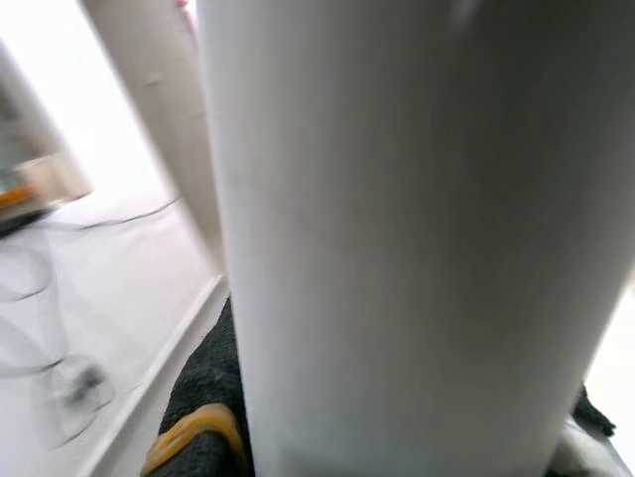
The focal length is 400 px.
[request] Depth to the leg at 397,239, please. Give it in inches. Tell me briefly.
[reply] 1.9 inches or so.
[request] what is distance between pixel 549,287 and the leg at 397,239
Give it in inches. Tell me briefly.
[reply] roughly 0.8 inches
[request] Please report the distance between the lens and pixel 599,169. Give it in inches. Tell me briefly.
[reply] Maybe 1.8 inches.
[request] Need depth of pixel 440,283 from the camera. Give it in inches. Tell me briefly.
[reply] It's 1.9 inches away.
[request] So how far away from us is pixel 400,95 in this picture in inches? Tell me briefly.
[reply] 1.7 inches from the camera.
[request] Check whether the distance from the camera to pixel 499,352 is below 1 inch. Yes or no?
[reply] No
